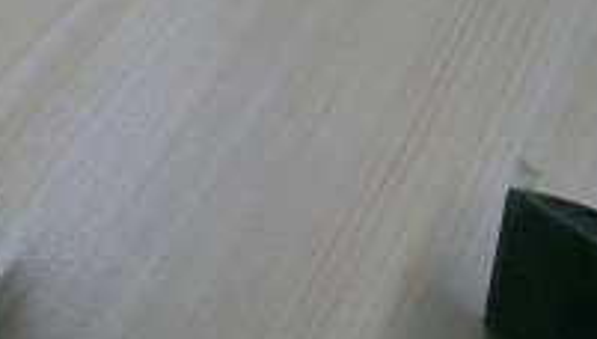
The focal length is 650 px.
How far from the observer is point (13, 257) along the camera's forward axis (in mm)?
101

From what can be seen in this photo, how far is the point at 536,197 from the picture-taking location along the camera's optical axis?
91 millimetres

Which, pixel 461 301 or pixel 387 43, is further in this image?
pixel 387 43

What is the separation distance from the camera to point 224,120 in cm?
12.1

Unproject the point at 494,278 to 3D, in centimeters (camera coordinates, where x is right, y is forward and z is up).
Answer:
(2.9, 10.5, -1.7)

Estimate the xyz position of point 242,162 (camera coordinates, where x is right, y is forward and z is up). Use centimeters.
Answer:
(-1.0, 11.7, 0.1)

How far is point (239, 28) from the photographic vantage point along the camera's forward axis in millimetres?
132

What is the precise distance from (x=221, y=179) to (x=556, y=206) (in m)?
0.053

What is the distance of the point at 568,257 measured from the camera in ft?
0.272

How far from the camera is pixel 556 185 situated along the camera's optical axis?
125mm

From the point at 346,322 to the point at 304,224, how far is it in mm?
18

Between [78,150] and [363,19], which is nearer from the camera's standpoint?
[78,150]

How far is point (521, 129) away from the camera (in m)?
0.130

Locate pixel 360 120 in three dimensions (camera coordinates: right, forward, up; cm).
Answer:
(1.1, 12.5, 0.9)

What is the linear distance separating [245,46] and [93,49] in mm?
30

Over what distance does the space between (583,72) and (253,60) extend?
0.065 m

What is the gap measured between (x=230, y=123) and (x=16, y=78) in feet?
0.139

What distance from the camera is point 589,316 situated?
3.16 inches

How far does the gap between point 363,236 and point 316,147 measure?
0.019 metres

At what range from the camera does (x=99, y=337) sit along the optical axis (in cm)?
9.7
